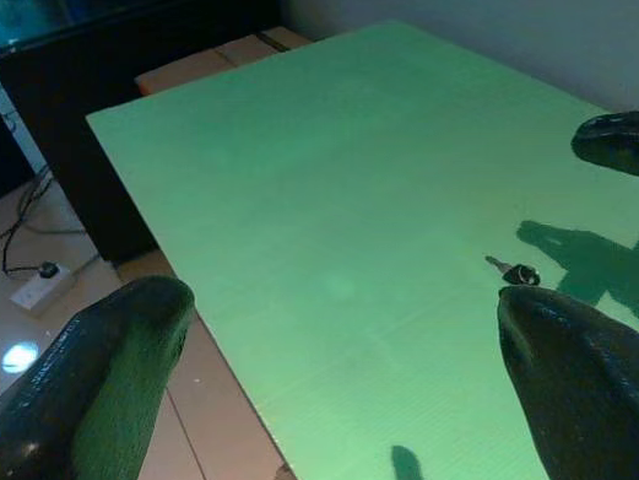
Depth estimate for pixel <434, 397>, please.
A: 14.1 cm
B: 29.7 cm
C: 3.2 cm
D: 6.7 cm
B: 29.7 cm
Depth estimate for pixel <520, 168>, please.
A: 45.1 cm
B: 28.3 cm
A: 45.1 cm
Depth estimate for pixel <223, 474>, please.
A: 45.1 cm
B: 133.8 cm
C: 230.4 cm
D: 77.7 cm
D: 77.7 cm
Depth estimate for pixel <280, 87>, please.
A: 58.1 cm
B: 84.3 cm
A: 58.1 cm
Depth estimate for pixel <459, 403>, please.
A: 19.2 cm
B: 29.4 cm
C: 12.6 cm
B: 29.4 cm
